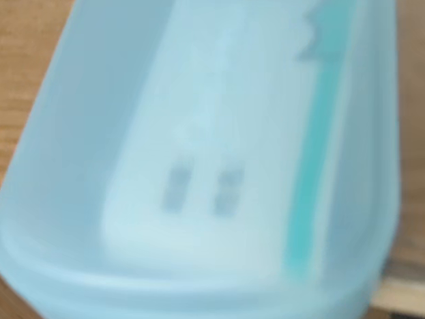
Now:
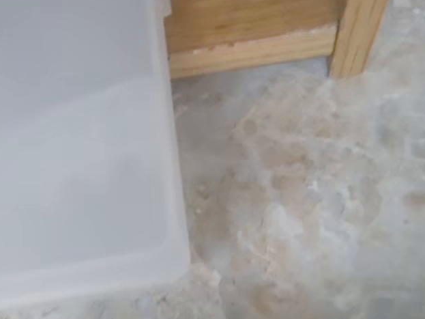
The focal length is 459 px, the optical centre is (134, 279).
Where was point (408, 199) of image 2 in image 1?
out of view
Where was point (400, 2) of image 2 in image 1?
out of view
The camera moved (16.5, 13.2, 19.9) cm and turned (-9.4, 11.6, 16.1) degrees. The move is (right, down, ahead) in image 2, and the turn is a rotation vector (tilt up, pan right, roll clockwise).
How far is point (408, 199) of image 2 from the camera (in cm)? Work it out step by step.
In image 1: out of view, so can't triangulate
Estimated depth ≈ 15.2 cm
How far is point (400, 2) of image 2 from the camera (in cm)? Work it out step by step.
In image 1: out of view, so can't triangulate
Estimated depth ≈ 16.9 cm
